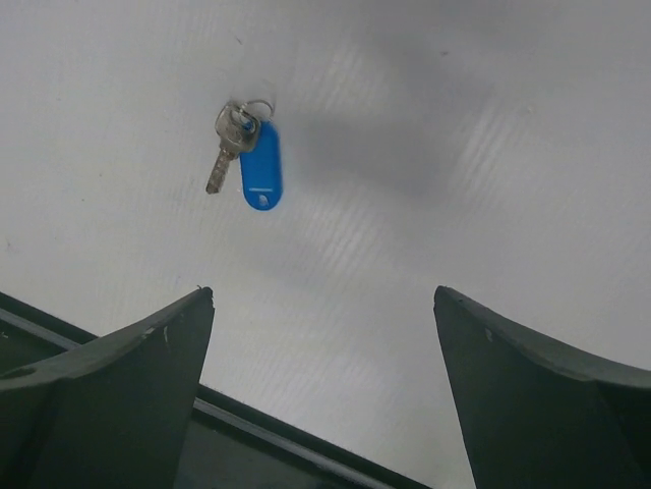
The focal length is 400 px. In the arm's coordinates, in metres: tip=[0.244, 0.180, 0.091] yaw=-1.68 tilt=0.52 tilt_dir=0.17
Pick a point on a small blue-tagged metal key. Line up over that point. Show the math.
Small blue-tagged metal key: at (252, 162)
Spot straight below the gripper: (347, 227)
Error right in the picture: about -0.050 m
Error up in the picture: about 0.037 m
Picture right, in the arm's axes = (cos(yaw), sin(yaw)) = (cos(-1.68), sin(-1.68)) = (-0.109, -0.994)
Picture up, in the arm's axes = (-sin(yaw), cos(yaw)) = (0.994, -0.109)
Move = error right * picture right + error up * picture up = -0.050 * (-0.109, -0.994) + 0.037 * (0.994, -0.109) = (0.042, 0.046) m
New position = tip + move = (0.244, 0.180) + (0.042, 0.046) = (0.286, 0.226) m
Length of the move = sqrt(0.042^2 + 0.046^2) = 0.062 m
Lined up before the move (within 0.02 m)? 0.062 >= 0.02, so no
